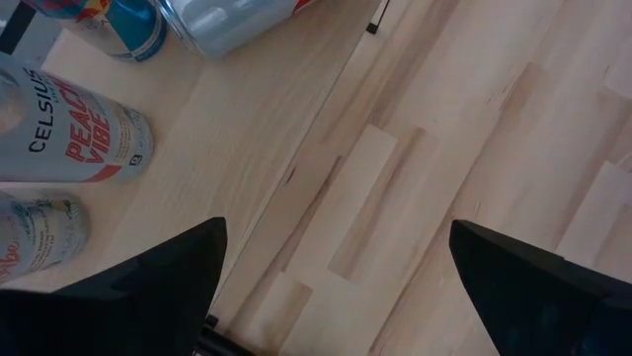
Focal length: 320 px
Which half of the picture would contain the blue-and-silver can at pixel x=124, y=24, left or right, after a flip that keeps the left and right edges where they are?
left
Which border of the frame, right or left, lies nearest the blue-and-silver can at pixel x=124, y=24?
left
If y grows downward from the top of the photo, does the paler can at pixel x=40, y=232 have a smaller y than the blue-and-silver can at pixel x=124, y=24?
no
